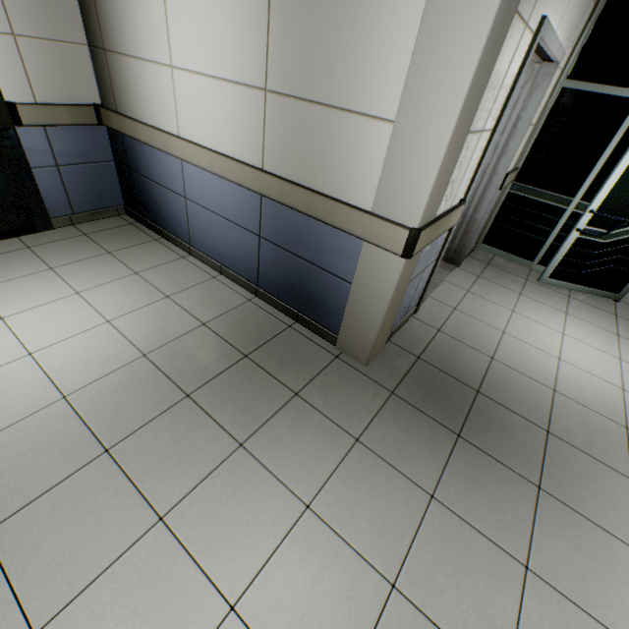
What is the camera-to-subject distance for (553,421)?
2.32 m

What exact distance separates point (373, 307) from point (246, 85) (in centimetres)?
169

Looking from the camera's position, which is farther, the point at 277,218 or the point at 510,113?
the point at 510,113

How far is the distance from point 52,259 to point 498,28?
3.69 metres

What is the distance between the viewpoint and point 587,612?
57.3 inches

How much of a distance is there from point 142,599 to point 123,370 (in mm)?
1291

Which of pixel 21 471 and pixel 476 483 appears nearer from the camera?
pixel 21 471

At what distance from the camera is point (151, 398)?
1984 mm

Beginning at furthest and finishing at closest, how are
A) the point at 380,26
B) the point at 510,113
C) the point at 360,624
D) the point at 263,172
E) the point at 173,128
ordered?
1. the point at 510,113
2. the point at 173,128
3. the point at 263,172
4. the point at 380,26
5. the point at 360,624

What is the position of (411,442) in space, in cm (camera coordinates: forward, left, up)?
(201, -62, -82)

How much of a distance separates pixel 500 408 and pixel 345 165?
6.71 feet

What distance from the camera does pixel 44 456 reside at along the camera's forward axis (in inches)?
64.3

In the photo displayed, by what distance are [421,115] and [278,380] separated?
178 centimetres

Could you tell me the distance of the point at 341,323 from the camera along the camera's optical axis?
2.44m

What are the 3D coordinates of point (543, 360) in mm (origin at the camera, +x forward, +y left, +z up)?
(2859, -2078, -416)

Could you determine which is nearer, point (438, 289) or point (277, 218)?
point (277, 218)

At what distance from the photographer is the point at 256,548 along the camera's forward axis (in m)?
1.46

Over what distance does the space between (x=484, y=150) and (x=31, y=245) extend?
409 centimetres

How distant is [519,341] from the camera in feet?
9.95

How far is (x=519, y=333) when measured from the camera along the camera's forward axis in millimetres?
3135

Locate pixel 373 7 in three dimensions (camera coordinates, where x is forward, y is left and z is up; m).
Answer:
(1.47, -0.28, 1.43)

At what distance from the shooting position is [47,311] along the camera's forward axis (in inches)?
96.0

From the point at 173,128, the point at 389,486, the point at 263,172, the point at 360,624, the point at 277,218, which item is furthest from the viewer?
the point at 173,128
